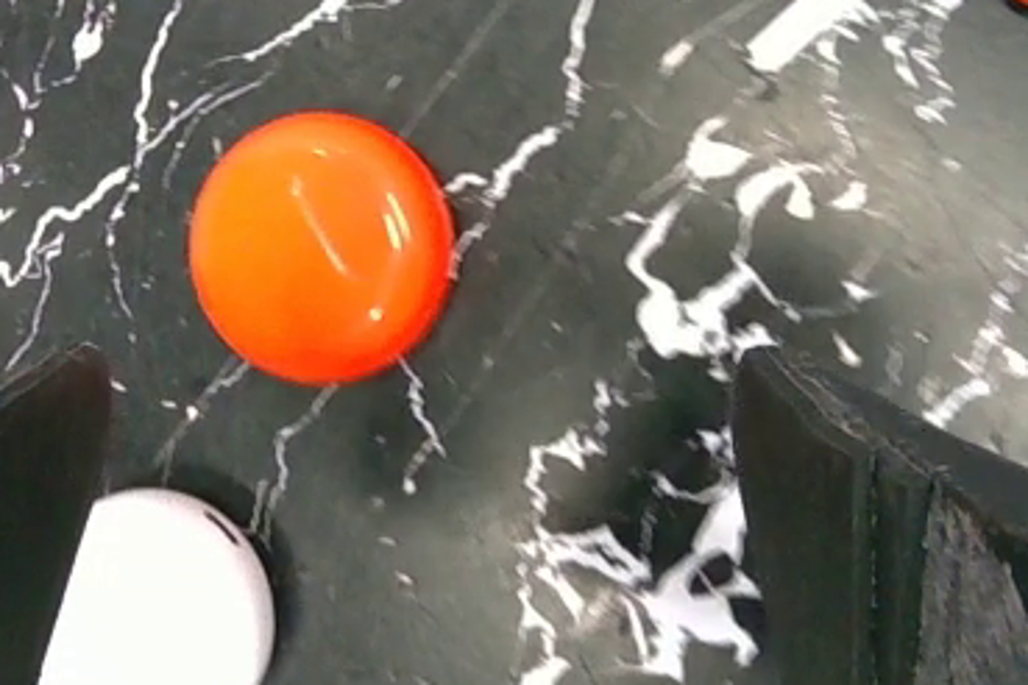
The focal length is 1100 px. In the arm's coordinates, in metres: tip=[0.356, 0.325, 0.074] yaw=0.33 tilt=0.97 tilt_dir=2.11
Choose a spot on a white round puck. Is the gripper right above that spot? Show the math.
White round puck: pixel (157, 661)
Where the gripper would land: (515, 349)
Gap right in the picture: about -0.065 m
Gap up in the picture: about -0.058 m
Picture right, in the arm's axes = (cos(yaw), sin(yaw)) = (cos(0.33), sin(0.33)) = (0.946, 0.324)
Picture up, in the arm's axes = (-sin(yaw), cos(yaw)) = (-0.324, 0.946)
Move = gap right * picture right + gap up * picture up = -0.065 * (0.946, 0.324) + (-0.058) * (-0.324, 0.946) = (-0.043, -0.076) m
New position = tip + move = (0.356, 0.325) + (-0.043, -0.076) = (0.313, 0.249) m
Length of the move = sqrt((-0.043)^2 + (-0.076)^2) = 0.087 m
Lined up (within 0.02 m)? 0.087 >= 0.02, so no
